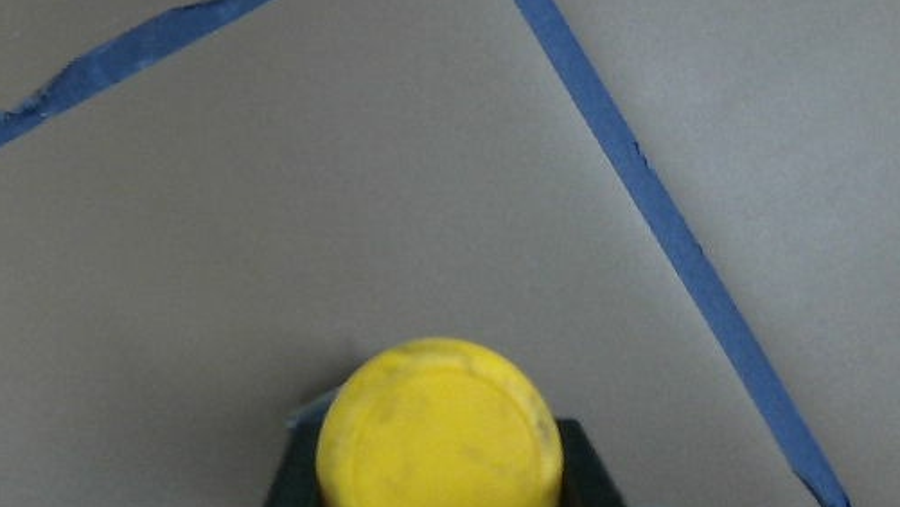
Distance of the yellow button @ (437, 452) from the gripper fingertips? 2.7 cm
